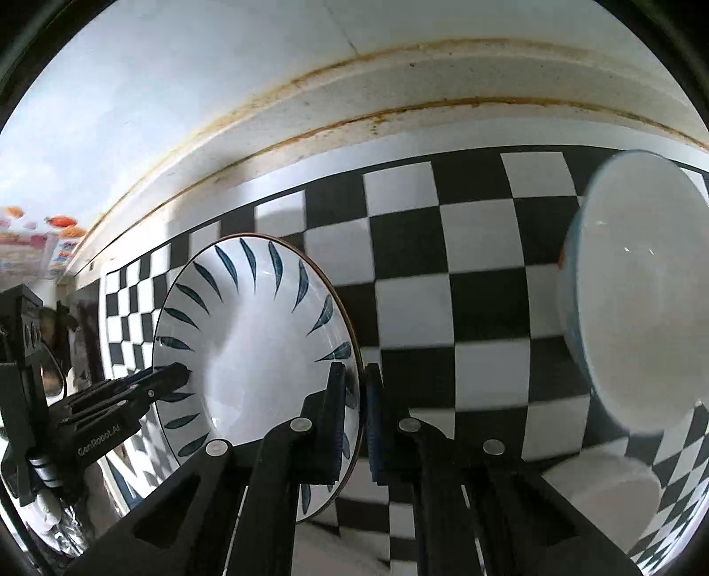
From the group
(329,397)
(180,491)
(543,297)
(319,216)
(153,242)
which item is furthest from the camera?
(153,242)

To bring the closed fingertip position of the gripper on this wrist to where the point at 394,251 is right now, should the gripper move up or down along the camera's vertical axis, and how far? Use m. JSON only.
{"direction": "up", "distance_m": 0.064}

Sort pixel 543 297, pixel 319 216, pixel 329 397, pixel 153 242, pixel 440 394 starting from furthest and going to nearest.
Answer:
pixel 153 242 → pixel 319 216 → pixel 440 394 → pixel 543 297 → pixel 329 397

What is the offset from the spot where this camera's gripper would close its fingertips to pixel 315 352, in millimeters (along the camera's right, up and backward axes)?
(-21, 9, -14)

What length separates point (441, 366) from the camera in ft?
0.454

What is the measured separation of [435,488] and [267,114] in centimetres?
20.3

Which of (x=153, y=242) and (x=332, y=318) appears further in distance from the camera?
(x=153, y=242)

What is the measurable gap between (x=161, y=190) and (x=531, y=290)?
319mm

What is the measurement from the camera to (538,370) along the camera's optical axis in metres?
0.118

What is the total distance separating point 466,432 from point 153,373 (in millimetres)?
212

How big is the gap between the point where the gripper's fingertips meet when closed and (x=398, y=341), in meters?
0.033

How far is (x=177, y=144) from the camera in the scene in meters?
0.165

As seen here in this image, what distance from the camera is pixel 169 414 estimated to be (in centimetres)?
15.8

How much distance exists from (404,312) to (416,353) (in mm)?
23

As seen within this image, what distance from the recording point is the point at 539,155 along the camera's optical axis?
0.112 metres

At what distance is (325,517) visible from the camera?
0.552ft

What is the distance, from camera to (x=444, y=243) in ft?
0.448

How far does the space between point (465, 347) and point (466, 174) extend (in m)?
0.094

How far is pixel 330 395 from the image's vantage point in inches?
3.66

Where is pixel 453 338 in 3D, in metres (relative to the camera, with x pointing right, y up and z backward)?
(0.053, -0.019, -0.136)

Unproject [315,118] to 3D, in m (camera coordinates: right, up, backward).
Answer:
(-0.024, 0.120, -0.150)

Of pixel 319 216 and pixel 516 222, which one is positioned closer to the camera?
pixel 516 222

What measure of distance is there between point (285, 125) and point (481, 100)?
0.129 metres

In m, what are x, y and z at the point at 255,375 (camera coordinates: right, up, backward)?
(-0.062, -0.047, -0.163)

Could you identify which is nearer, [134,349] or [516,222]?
[516,222]

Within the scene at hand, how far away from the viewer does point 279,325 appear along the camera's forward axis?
0.153 m

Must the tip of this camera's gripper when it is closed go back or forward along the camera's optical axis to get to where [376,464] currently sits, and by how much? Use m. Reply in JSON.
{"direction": "back", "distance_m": 0.065}
